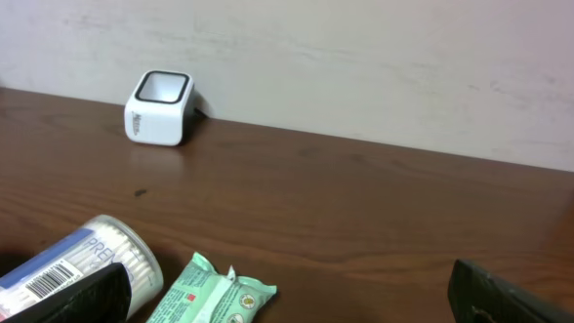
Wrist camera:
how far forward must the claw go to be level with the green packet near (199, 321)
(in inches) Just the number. 3.6
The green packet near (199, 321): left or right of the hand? left
